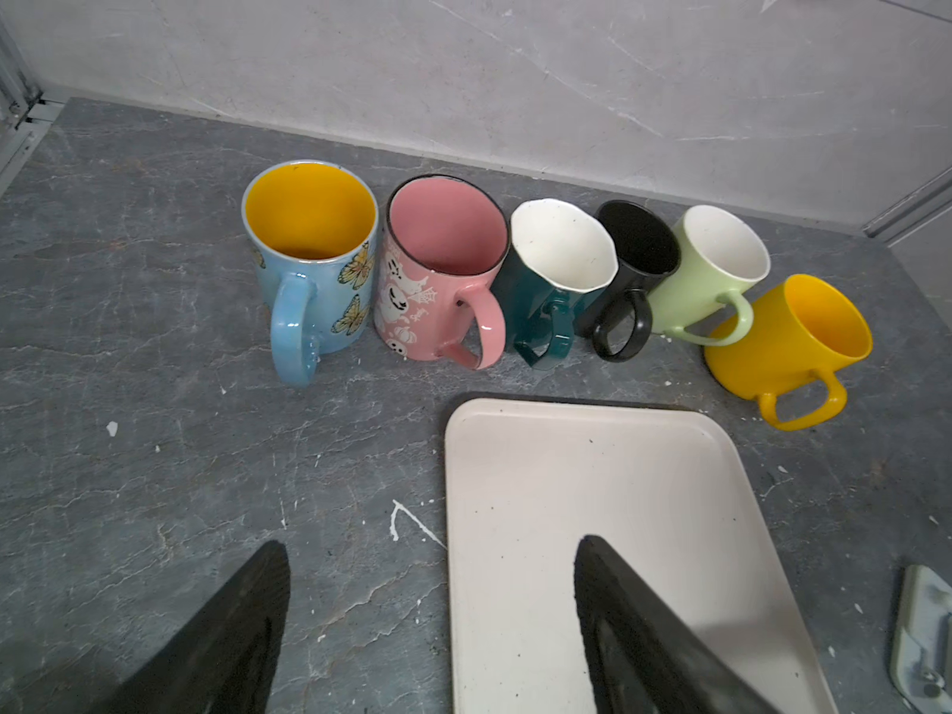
Operator: If the robot was trying to centre the blue butterfly mug seen at x=309, y=209, did its aim overshoot to the left?
Robot: no
Operator: A stop to keep the yellow mug seen at x=808, y=335 from being shoved away by the gripper should go on which side of the yellow mug seen at x=808, y=335, left or right, in the camera's view?
Robot: right
Operator: Sideways bump of the handle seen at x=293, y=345 with the gripper: leading edge is left or right, camera view?
Robot: left
Operator: Starting at the yellow mug seen at x=808, y=335 in the picture, which direction, left or right, leads horizontally to the pink mug seen at x=447, y=229?
Robot: left
Operator: Taking horizontal pixel position as a number rising toward the right, does the light green mug seen at x=721, y=273 score higher than the handle?
Robot: yes
